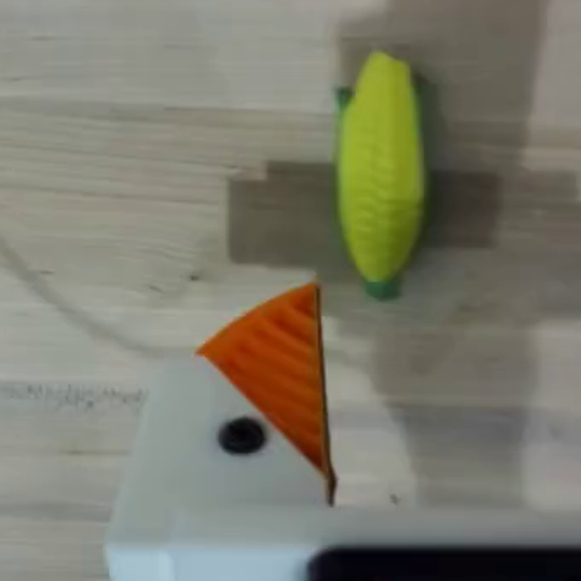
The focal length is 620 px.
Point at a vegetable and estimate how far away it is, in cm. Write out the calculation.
Position in the image: (380, 166)
Endpoints: (381, 52), (381, 298)
Span in the image = 298 - 52 = 246 px
Actual span: about 9.5 cm
Distance from the camera = focal length * actual span / span in the image = 620 * 9.5 / 246 = 23.9 cm
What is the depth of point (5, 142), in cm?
26.0
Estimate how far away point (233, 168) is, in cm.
26.1
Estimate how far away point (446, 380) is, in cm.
30.3
